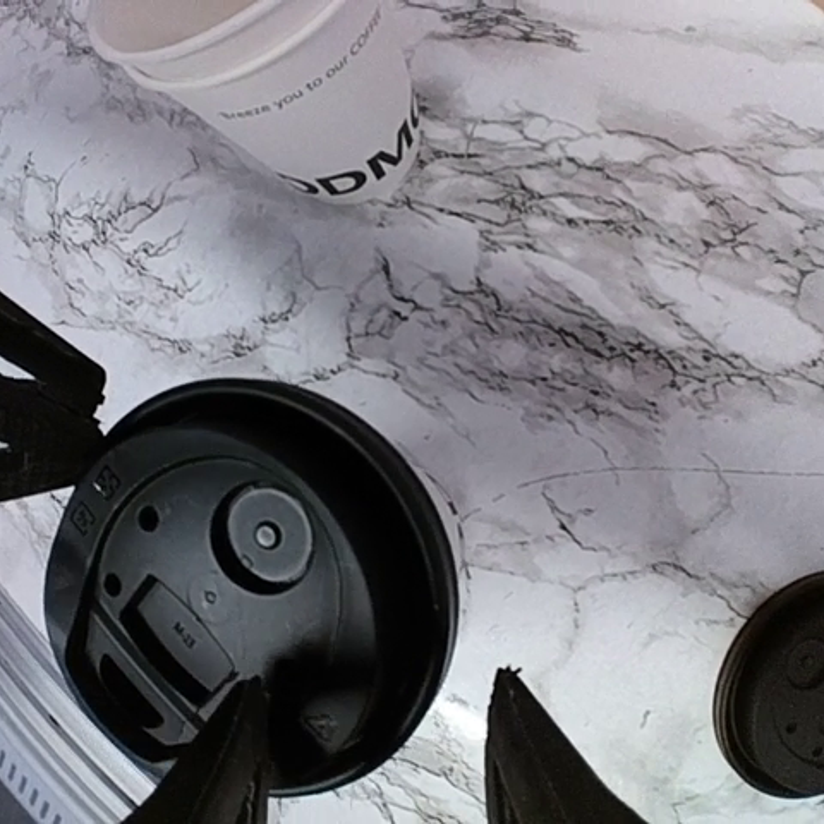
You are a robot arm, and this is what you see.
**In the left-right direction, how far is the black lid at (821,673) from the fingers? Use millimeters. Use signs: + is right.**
154

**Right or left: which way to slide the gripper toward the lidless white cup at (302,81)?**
left

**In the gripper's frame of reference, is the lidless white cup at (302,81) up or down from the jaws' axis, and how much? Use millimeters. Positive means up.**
105

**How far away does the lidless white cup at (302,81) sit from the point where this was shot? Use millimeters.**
152

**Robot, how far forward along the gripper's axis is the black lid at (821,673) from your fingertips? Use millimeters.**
31

